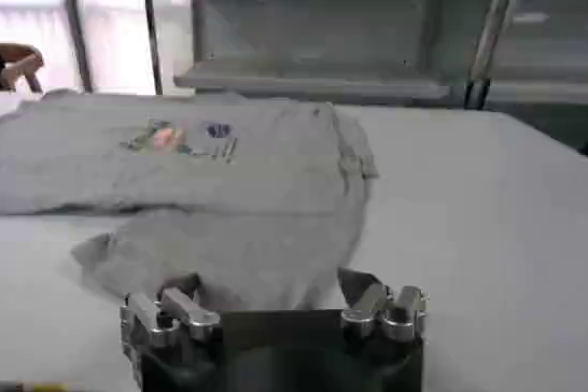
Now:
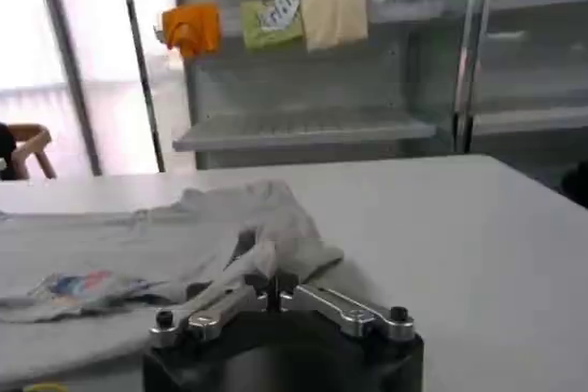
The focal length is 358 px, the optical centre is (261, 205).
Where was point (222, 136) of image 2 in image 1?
[227, 75]
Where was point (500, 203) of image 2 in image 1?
[519, 155]
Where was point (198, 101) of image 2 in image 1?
[204, 38]
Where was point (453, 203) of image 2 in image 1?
[471, 151]
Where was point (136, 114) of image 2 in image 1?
[136, 46]
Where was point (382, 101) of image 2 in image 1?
[396, 59]
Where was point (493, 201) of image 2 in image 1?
[513, 154]
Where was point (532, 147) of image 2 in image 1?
[540, 124]
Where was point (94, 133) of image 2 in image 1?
[90, 62]
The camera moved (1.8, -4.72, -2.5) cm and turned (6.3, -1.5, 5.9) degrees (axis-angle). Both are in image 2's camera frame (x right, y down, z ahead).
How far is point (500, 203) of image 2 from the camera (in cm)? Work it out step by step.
In image 1: (519, 155)
Lens distortion: small
Without the rotation = (519, 155) rotated by (-6.3, 1.5, -5.9) degrees = (525, 167)
Shift in y = 167 − 203 = -36 px
Pixels from centre = 167 − 205 = -38 px
Depth = (focal length × move down − pixels from centre × move ahead) / shift = (358 × (-4.72) − (-38) × (-2.5)) / (-36) = (-1689.76 − 95) / (-36) = -1784.76 / (-36) = 49.6 cm
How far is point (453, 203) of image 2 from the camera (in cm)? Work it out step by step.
In image 1: (471, 151)
Lens distortion: small
Without the rotation = (471, 151) rotated by (-6.3, 1.5, -5.9) degrees = (476, 168)
Shift in y = 168 − 203 = -35 px
Pixels from centre = 168 − 205 = -37 px
Depth = (focal length × move down − pixels from centre × move ahead) / shift = (358 × (-4.72) − (-37) × (-2.5)) / (-35) = (-1689.76 − 92.5) / (-35) = -1782.26 / (-35) = 50.9 cm
